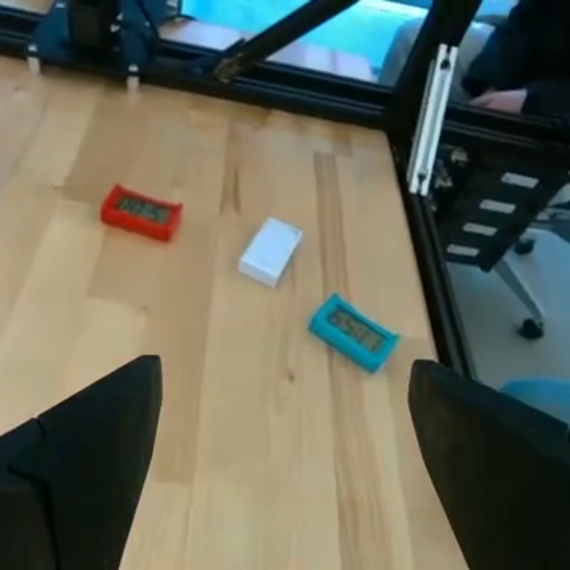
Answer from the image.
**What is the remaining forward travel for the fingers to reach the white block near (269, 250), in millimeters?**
323 mm

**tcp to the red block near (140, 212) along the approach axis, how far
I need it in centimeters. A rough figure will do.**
34 cm

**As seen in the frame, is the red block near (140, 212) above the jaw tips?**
yes

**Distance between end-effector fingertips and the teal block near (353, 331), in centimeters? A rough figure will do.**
30 cm

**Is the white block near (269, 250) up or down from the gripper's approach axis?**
down

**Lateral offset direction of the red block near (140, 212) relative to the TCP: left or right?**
left

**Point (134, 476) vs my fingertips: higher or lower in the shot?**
lower

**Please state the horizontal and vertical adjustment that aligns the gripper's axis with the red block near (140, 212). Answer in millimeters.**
left: 93 mm / down: 31 mm

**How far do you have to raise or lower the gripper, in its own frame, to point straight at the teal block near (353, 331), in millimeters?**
down: 111 mm

